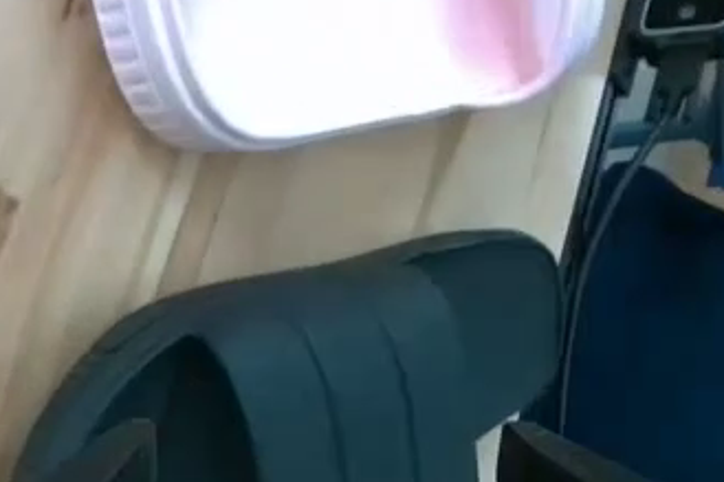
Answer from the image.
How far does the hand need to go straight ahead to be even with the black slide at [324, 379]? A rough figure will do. It's 6 cm.
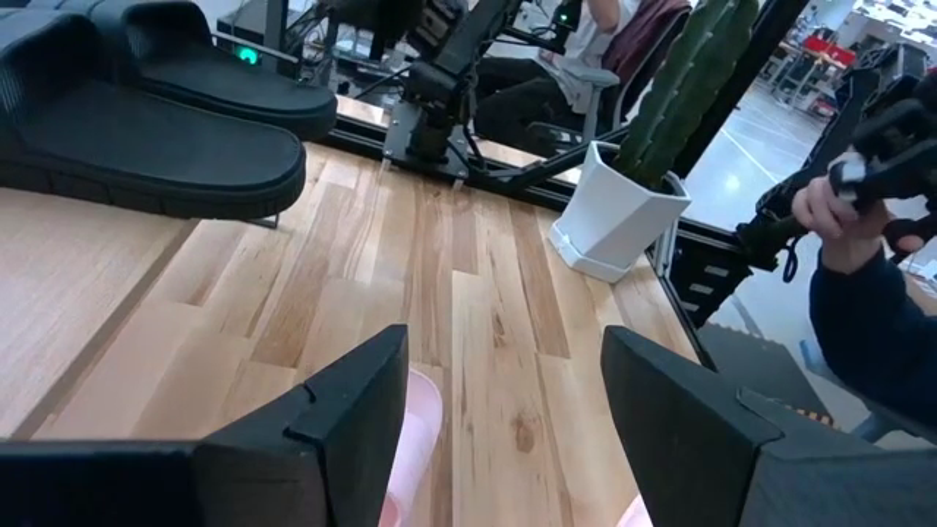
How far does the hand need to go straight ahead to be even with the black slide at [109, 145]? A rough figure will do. It's 16 cm.
